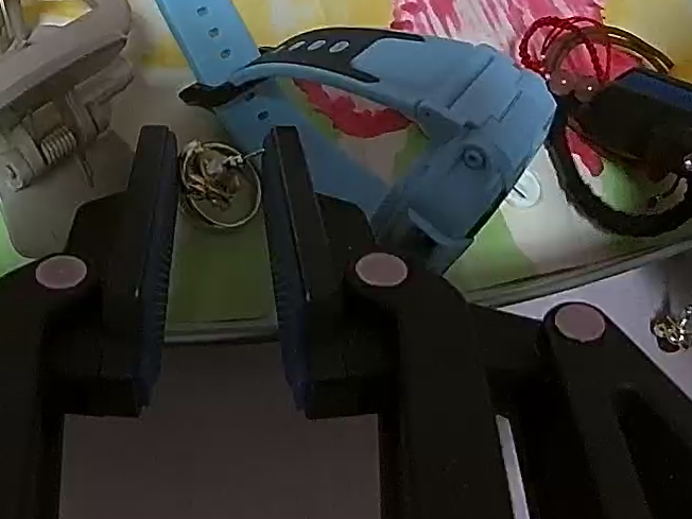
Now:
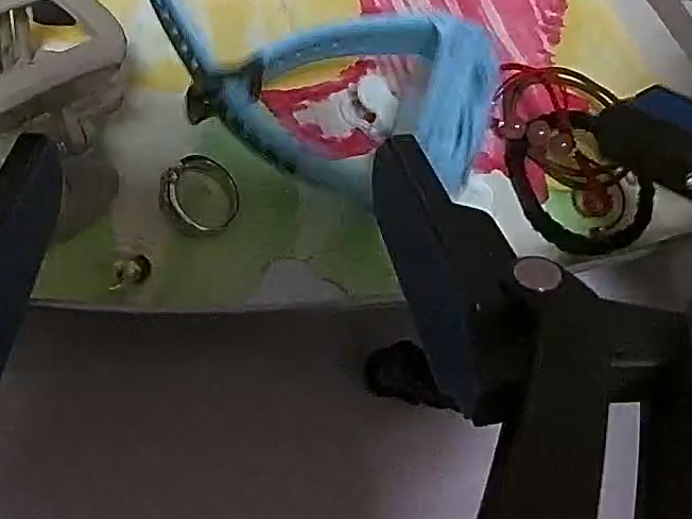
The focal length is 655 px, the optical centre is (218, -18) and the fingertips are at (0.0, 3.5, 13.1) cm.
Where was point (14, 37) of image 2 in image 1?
[6, 17]
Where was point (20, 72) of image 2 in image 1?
[17, 57]
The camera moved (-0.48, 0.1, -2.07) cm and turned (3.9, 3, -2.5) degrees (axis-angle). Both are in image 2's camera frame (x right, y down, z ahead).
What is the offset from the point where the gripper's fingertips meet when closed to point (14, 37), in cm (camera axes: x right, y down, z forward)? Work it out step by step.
In image 1: (6, 17)
Lens distortion: small
Corrected for the turn = (6, 17) rotated by (-3.9, -3, 2.5) degrees = (-36, 53)
Shift in x = -36 − 14 = -50 px
Pixels from centre = -36 − 218 = -254 px
Depth = (focal length × move right − pixels from centre × move ahead) ÷ shift = (655 × (-0.48) − (-254) × (-2.07)) ÷ (-50) = (-314.4 − 525.78) ÷ (-50) = -840.18 ÷ (-50) = 16.8 cm
Right of the camera ≈ -5.4 cm
Down from the camera ≈ 1.5 cm
Offset = (right, down, depth) − fingertips = (-5.4, 1.5, 16.8) − (0.0, 3.5, 13.1) = (-5.4, -2.0, 3.7) cm
Between the fingers? no
